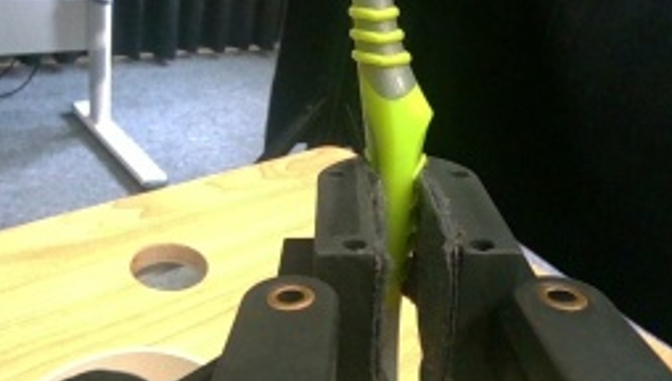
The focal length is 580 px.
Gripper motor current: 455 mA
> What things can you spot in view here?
I can see a black gripper, a yellow-green handled object, a wooden tabletop with holes, a pale metal leg and a blue-grey carpet.
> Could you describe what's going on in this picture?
A black two-fingered gripper is holding a bright yellow-green object with a grey ridged section, possibly a toothbrush, upright between its jaws. Below it is a light wooden surface with round holes cut in it. Behind that are a blue-grey carpet, a pale metal leg and dark fabric or shadow.
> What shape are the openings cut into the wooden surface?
Round
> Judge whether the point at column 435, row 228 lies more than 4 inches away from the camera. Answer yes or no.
No.
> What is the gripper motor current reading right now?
The gripper motor current is 455 mA.
